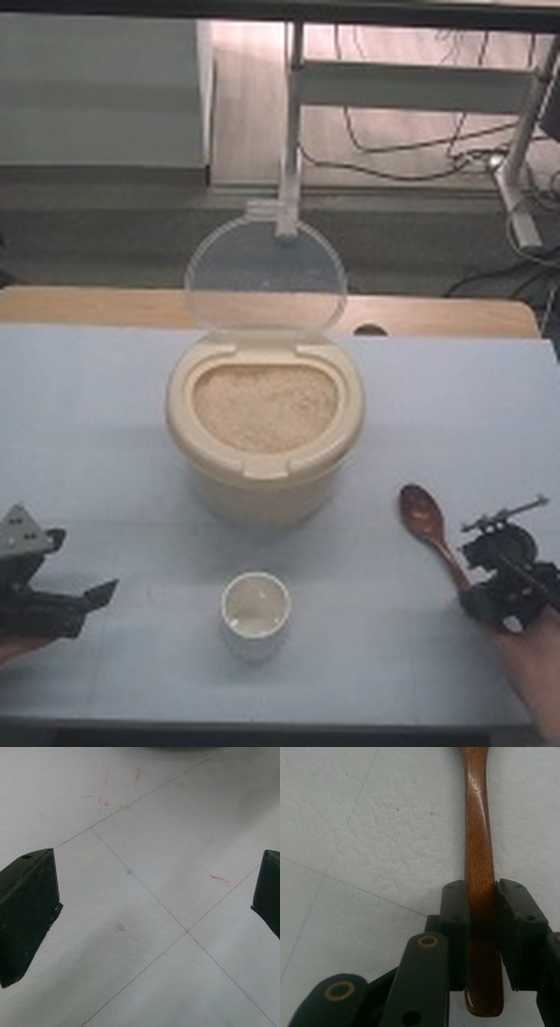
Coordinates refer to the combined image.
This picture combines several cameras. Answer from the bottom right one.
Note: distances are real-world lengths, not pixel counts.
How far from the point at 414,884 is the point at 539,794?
2.73 inches

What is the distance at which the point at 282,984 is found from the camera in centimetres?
12.3

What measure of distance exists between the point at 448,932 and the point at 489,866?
31 mm

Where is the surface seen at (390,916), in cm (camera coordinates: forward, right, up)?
(11.7, -1.3, -1.3)

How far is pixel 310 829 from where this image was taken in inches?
4.79

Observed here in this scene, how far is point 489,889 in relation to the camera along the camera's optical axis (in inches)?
3.48

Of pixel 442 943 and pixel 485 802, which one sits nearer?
pixel 442 943

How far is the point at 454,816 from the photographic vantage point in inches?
4.44

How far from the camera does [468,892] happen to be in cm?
9.0

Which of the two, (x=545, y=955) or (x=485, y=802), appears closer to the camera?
(x=545, y=955)

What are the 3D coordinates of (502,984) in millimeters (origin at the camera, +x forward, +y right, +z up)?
(87, 30, -35)

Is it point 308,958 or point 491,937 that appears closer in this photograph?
point 491,937

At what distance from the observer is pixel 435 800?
11.4 cm

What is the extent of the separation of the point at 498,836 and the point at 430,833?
1.19 inches

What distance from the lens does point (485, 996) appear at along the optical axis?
0.088 metres

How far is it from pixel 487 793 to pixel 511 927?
0.209 feet

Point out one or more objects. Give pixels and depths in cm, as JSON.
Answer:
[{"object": "spoon handle", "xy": [480, 870], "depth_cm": 8.9}]

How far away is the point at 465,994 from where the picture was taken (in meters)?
0.090
